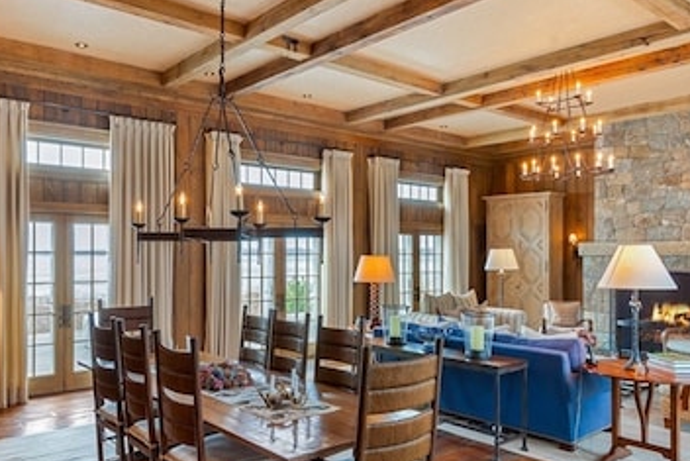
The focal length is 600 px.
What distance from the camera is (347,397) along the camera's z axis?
135 inches

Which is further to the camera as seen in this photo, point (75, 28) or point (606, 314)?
point (606, 314)

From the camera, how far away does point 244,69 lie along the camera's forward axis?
649cm

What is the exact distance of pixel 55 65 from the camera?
560 centimetres

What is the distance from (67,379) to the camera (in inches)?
238

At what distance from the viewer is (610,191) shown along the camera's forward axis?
9327mm

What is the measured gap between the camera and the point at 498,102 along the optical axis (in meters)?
7.73

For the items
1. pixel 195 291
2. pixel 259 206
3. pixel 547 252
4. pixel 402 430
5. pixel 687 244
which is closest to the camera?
pixel 402 430

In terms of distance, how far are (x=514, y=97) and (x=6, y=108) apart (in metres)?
5.72

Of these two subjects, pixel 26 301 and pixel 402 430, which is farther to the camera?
pixel 26 301

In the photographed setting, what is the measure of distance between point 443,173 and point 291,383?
7475 mm

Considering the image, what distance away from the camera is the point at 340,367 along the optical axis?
408 cm

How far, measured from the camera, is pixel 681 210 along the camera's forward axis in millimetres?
8627

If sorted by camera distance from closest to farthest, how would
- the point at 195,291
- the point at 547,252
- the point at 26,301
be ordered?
the point at 26,301, the point at 195,291, the point at 547,252

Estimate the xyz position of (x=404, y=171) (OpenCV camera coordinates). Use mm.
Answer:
(912, -928, 9711)

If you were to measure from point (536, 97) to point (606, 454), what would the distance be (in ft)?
13.7

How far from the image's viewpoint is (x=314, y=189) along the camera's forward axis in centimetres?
851

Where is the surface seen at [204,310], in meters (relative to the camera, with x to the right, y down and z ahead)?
(-1.70, 0.97, 7.02)

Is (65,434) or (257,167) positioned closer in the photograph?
(65,434)

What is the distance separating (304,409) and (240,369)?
2.97 feet

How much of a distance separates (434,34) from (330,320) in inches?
167

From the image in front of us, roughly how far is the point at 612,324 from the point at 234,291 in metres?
5.57

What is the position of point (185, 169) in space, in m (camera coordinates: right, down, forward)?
(-1.72, -0.64, 6.26)
